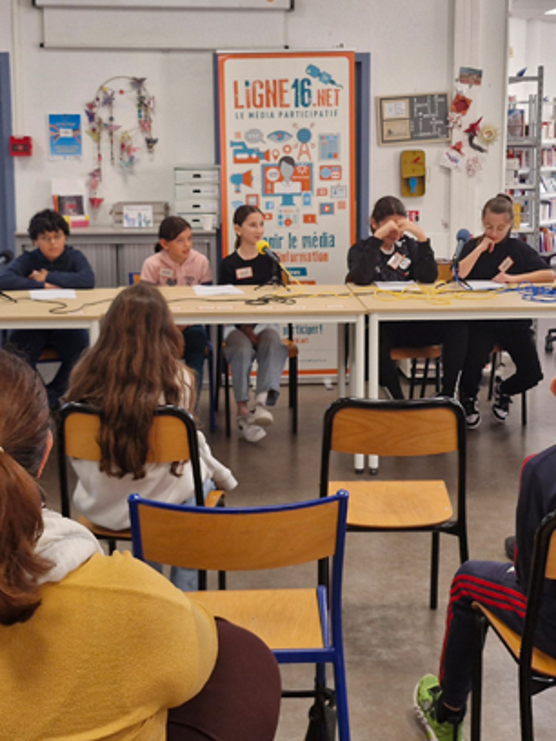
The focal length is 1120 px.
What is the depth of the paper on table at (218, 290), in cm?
542.2
